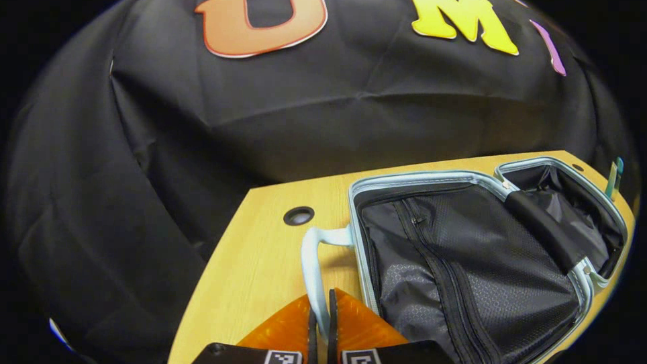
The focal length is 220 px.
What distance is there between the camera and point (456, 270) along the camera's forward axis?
0.15 metres

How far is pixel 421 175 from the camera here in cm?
27.3

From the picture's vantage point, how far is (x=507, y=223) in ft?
0.61

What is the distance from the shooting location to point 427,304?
0.430 ft

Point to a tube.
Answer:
(614, 176)

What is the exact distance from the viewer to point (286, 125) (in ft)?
1.32

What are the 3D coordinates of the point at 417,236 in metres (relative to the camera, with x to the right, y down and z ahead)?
(0.102, 0.066, 0.207)

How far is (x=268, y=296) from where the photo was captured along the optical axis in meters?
0.18

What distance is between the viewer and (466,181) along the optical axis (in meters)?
0.27

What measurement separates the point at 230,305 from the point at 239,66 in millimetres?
452

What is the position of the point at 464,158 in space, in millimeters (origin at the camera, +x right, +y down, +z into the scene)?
(346, -74, 440)

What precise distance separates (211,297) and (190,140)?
0.37 meters

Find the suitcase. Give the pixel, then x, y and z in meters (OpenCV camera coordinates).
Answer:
[456, 259], at (0.132, 0.083, 0.167)

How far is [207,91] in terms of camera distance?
35.8cm

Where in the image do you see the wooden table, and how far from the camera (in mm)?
(247, 274), 215 mm

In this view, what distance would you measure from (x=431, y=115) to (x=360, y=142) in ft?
0.56

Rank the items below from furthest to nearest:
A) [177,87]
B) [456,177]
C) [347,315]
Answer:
1. [177,87]
2. [456,177]
3. [347,315]

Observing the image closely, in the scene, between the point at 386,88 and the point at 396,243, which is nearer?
the point at 396,243

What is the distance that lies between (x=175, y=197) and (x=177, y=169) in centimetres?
8.2

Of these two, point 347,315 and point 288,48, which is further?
point 288,48
